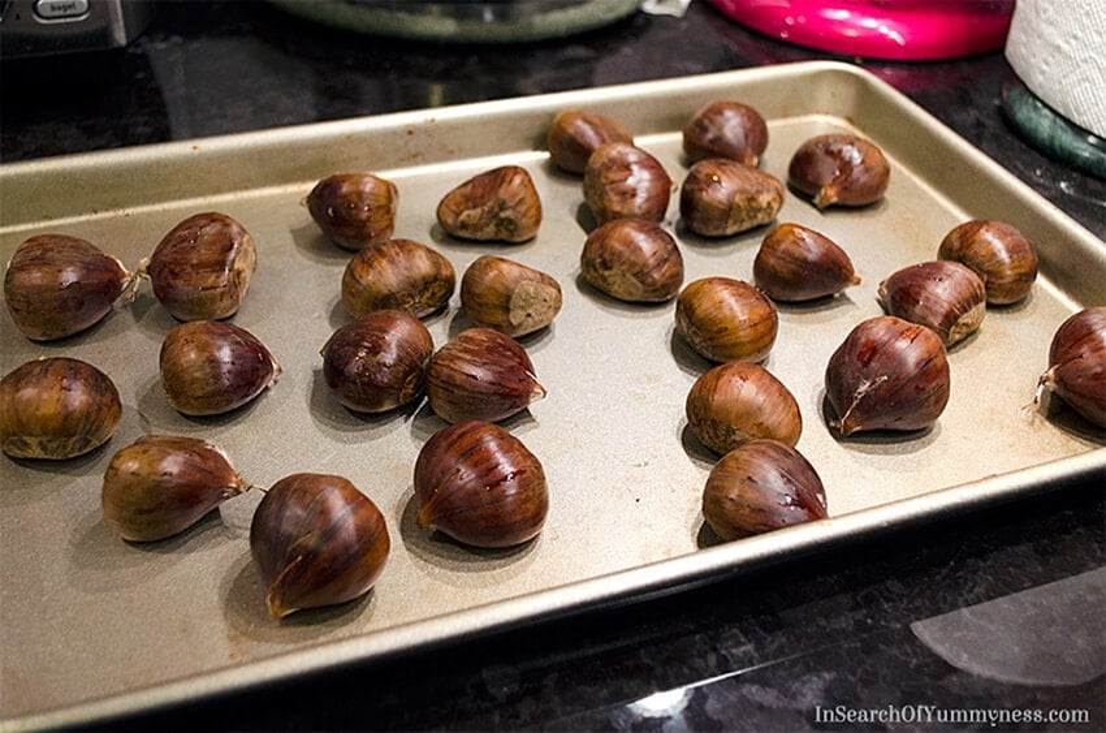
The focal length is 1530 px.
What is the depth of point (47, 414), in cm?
36.1
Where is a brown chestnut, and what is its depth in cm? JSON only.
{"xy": [165, 486], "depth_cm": 34.5}
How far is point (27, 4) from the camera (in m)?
0.46
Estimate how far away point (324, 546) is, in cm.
32.6
